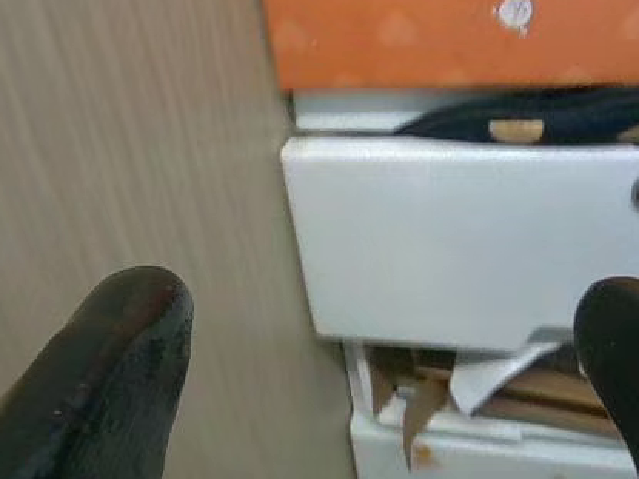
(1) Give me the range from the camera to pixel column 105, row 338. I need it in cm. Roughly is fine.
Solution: 7 cm
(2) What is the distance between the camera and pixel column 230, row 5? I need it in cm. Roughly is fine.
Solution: 32 cm
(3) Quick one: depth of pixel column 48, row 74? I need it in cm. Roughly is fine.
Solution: 21 cm
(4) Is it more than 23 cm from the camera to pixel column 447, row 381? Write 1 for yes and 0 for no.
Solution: 1
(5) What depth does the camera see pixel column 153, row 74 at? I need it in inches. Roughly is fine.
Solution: 10 in
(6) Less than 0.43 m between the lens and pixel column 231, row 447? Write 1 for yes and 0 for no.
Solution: 1
